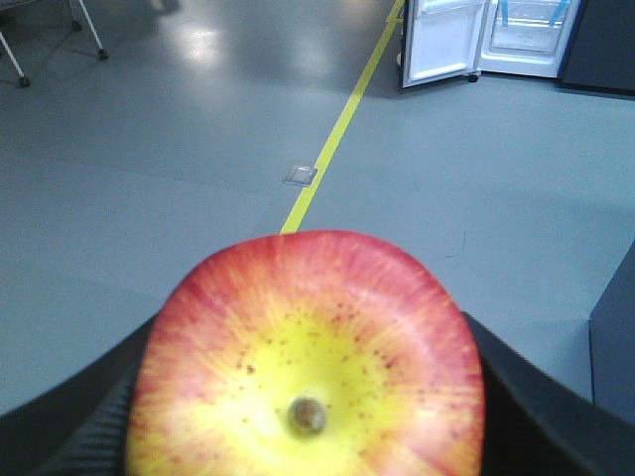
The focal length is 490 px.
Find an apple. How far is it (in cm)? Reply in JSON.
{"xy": [310, 352], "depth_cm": 9.0}
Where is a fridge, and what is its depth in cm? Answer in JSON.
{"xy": [466, 39], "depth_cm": 221.9}
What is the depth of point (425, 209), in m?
1.79
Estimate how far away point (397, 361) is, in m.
0.09
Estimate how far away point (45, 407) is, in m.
0.08
